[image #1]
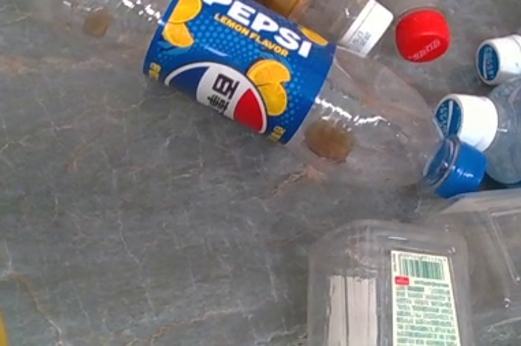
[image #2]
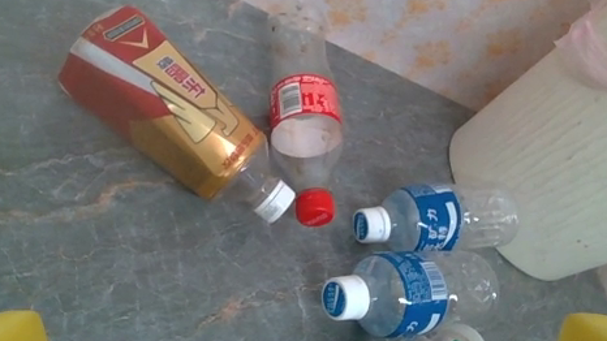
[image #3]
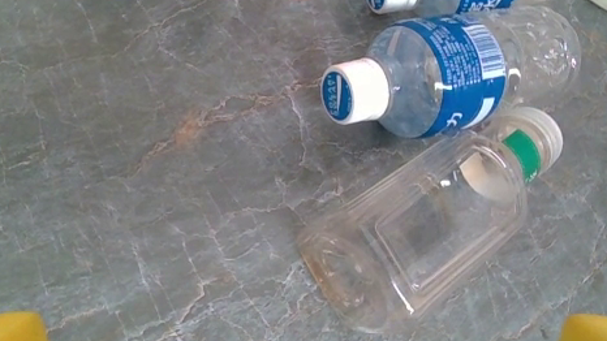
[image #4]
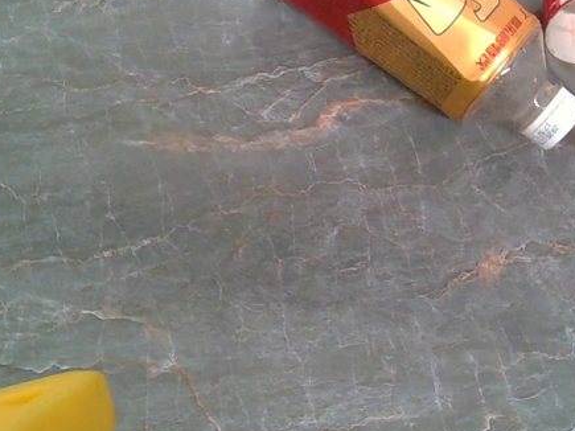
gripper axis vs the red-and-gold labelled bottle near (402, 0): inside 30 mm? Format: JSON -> {"value": false}
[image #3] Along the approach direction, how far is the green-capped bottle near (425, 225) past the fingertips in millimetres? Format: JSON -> {"value_mm": 115}
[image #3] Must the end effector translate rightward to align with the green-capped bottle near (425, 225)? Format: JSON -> {"value": true}
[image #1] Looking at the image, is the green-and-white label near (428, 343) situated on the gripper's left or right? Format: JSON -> {"value": "right"}
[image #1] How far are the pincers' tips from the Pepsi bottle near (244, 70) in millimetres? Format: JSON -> {"value_mm": 157}
